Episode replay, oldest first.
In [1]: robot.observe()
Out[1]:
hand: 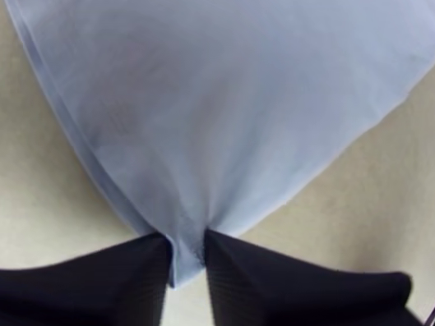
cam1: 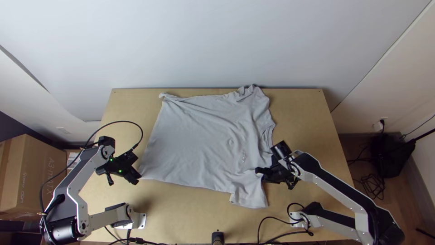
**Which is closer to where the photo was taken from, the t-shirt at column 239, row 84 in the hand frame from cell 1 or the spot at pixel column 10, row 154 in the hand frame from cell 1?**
the spot at pixel column 10, row 154 in the hand frame from cell 1

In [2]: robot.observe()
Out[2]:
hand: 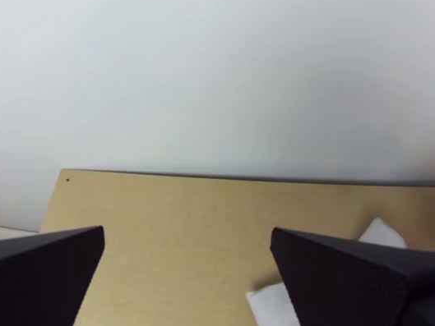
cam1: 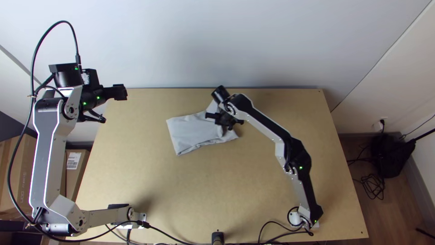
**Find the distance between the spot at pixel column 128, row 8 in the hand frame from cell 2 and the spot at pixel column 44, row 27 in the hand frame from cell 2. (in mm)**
~124mm

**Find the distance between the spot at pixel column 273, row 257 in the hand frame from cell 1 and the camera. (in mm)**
~71mm

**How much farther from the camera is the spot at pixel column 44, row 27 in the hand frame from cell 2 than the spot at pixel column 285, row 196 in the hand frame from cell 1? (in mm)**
172mm

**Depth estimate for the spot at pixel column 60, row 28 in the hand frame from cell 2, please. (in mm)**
~312mm

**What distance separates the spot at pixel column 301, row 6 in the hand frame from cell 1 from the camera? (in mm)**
~135mm

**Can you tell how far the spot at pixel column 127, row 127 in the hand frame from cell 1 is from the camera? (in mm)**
~108mm

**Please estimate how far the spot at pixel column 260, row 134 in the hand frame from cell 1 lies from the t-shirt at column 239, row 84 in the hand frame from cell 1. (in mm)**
~25mm

